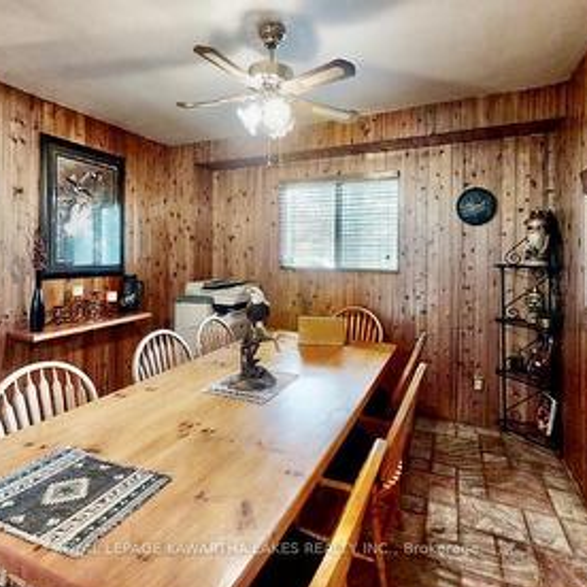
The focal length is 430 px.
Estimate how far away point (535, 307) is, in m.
3.144
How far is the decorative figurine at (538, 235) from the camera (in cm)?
301.2
